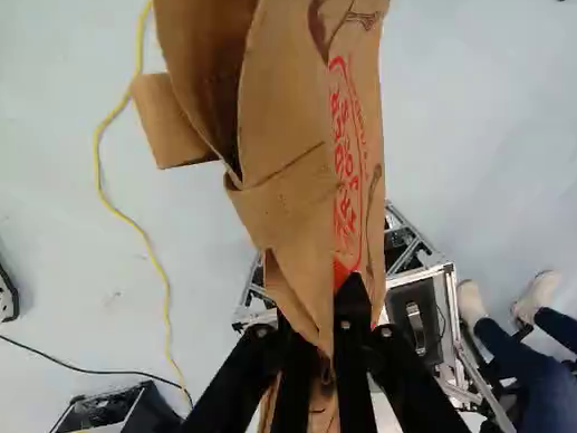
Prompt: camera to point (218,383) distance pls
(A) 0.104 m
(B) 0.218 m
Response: (A) 0.104 m

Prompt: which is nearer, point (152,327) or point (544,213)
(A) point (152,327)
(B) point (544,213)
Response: (B) point (544,213)

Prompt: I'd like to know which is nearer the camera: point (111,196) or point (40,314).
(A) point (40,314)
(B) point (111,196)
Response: (B) point (111,196)

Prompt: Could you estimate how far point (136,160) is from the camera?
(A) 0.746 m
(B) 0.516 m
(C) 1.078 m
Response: (C) 1.078 m

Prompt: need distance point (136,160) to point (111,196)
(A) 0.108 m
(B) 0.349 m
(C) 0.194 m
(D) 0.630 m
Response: (C) 0.194 m

